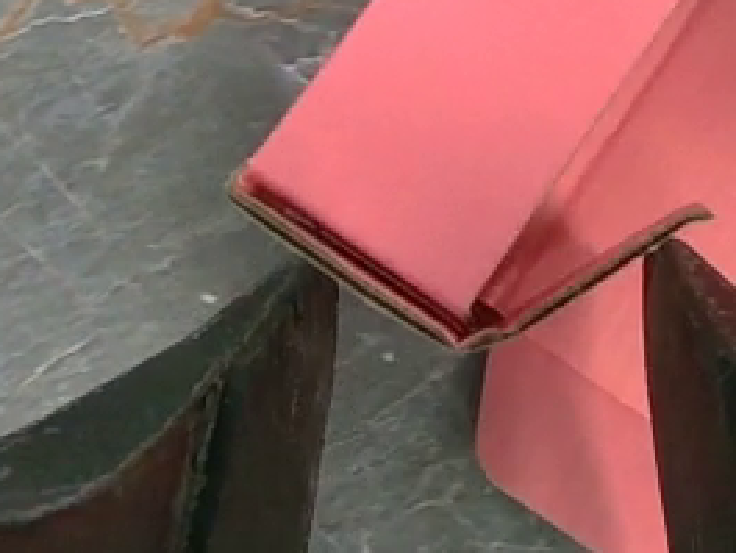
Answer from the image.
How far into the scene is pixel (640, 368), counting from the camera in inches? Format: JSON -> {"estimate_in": 6.8}
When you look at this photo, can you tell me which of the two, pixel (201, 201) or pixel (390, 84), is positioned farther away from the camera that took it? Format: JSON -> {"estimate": "pixel (201, 201)"}
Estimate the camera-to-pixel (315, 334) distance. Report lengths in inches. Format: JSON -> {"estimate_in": 5.8}
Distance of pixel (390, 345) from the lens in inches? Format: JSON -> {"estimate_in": 6.8}
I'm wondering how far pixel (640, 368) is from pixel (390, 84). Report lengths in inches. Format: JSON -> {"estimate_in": 3.7}
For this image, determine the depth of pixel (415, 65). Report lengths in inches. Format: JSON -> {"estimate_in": 3.7}
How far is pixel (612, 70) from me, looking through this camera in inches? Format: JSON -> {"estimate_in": 3.6}
